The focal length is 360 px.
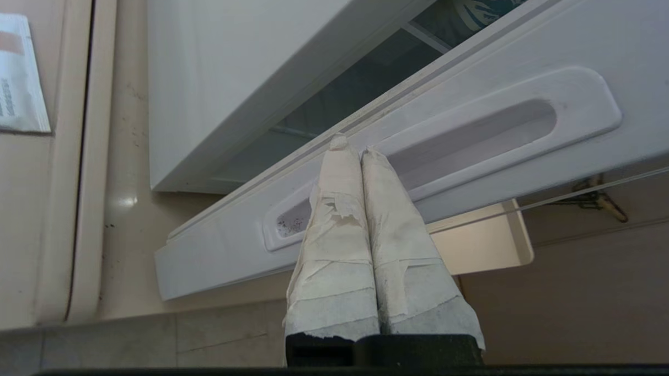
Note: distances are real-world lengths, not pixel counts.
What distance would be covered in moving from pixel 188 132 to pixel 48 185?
99 mm

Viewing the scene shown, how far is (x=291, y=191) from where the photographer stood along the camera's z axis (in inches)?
7.01

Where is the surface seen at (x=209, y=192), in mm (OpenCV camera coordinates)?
(-116, 4, 331)

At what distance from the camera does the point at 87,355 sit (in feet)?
3.06

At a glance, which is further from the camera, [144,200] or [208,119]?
[144,200]

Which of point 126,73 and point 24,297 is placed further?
point 126,73

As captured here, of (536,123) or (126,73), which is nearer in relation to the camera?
(536,123)

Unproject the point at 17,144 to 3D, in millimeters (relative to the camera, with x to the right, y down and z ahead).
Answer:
(-216, -30, 239)

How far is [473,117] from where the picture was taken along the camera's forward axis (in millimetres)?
118

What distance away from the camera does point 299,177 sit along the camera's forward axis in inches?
6.94

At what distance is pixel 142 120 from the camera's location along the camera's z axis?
313mm

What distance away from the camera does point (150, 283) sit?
11.27 inches

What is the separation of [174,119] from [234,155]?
56 millimetres

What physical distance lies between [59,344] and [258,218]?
1.03 metres

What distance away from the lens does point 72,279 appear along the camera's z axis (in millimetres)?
243

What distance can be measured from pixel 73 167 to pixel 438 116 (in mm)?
263

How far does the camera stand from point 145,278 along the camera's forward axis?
28.5 centimetres
